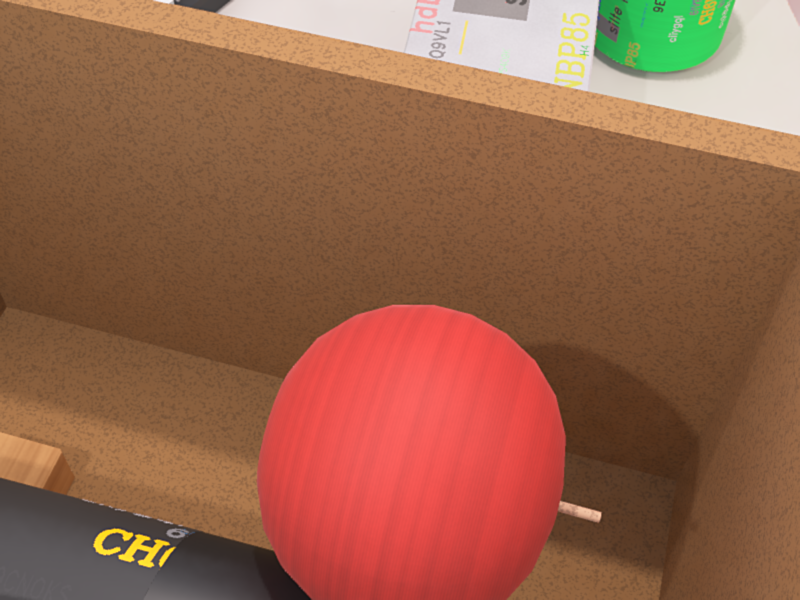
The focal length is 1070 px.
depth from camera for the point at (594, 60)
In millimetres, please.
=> Approx. 537 millimeters.
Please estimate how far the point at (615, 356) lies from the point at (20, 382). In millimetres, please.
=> Approx. 230 millimeters.
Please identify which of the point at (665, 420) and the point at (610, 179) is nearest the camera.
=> The point at (610, 179).
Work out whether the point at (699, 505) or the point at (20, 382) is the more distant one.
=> The point at (20, 382).
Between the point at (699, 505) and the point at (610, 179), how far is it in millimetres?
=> Approx. 117 millimeters.
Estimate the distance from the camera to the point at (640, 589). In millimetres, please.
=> Approx. 374 millimeters.
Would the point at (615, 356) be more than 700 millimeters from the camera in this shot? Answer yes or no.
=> No.
